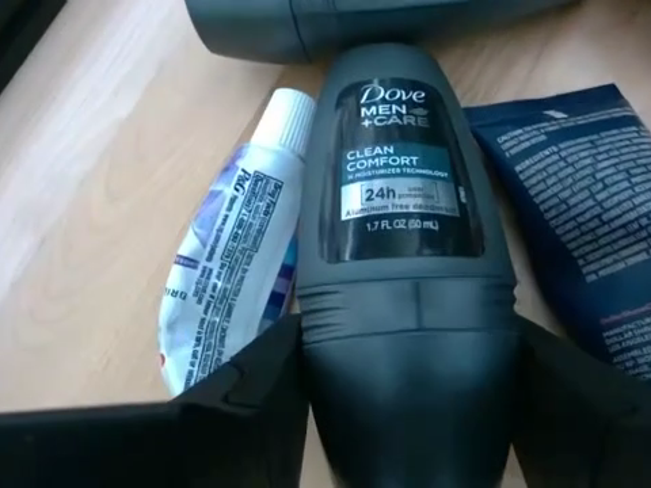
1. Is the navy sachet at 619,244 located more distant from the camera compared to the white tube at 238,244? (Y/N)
N
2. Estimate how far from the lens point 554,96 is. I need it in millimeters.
I'd estimate 106 millimeters.
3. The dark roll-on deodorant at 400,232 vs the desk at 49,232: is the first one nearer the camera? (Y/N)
Y
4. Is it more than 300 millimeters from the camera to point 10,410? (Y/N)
N
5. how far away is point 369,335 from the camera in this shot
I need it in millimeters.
78 millimeters, roughly.
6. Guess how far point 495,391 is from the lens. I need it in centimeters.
It's roughly 7.6 centimeters from the lens.
